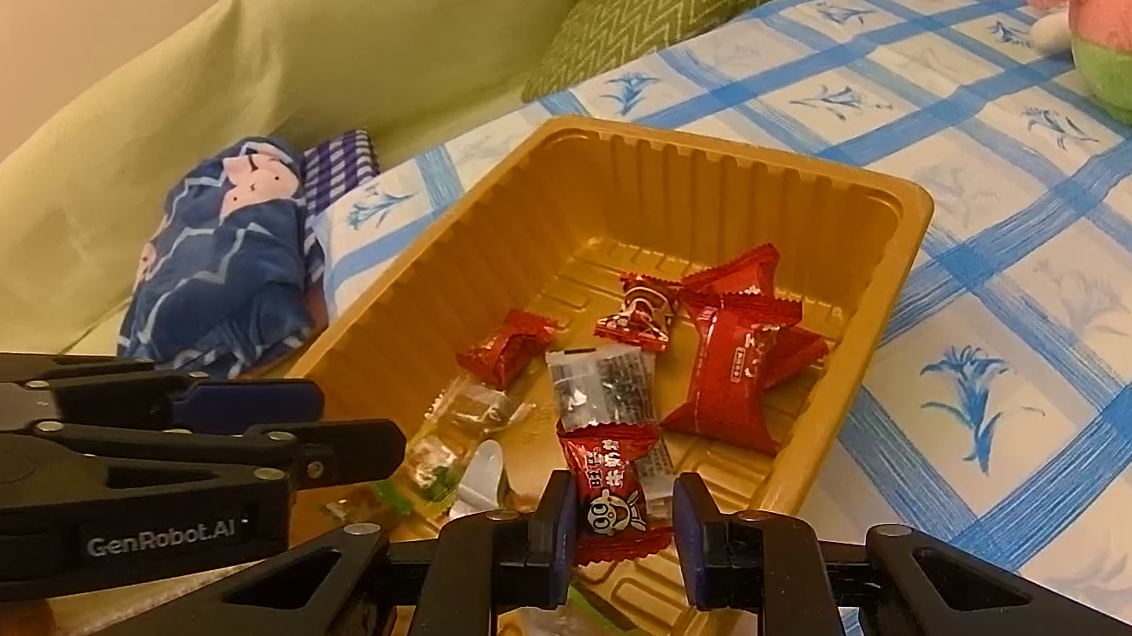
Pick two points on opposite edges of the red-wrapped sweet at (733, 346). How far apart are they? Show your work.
Actual span ≈ 5.9 cm
Edges: (717, 437), (743, 294)
Span in pixels = √((743 − 717)² + (437 − 294)²) = 145 px
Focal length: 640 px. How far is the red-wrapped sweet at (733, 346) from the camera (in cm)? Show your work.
Distance = focal length × actual span ÷ span in pixels = 640 × 5.9 ÷ 145 = 26.0 cm
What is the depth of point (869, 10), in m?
0.515
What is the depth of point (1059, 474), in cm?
21.8
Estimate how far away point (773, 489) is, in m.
0.179
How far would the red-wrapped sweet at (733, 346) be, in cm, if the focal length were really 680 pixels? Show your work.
Distance = focal length × actual span ÷ span in pixels = 680 × 5.9 ÷ 145 = 27.7 cm
